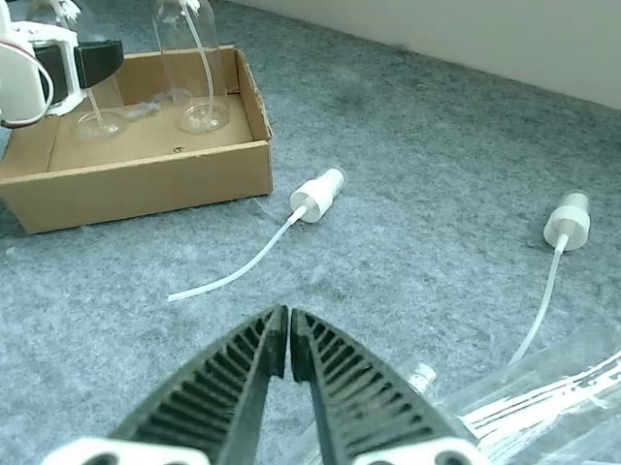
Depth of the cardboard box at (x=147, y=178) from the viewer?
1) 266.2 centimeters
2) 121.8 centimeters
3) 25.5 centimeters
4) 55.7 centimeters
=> 3
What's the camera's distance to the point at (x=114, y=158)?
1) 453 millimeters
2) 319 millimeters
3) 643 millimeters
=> 2
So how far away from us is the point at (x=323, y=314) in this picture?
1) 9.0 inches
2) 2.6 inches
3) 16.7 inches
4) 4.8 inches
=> 1
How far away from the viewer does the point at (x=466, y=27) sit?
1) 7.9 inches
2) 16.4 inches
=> 2
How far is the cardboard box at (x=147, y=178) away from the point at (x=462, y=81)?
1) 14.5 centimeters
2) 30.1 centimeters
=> 2
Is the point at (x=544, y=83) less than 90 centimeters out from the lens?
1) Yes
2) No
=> 1
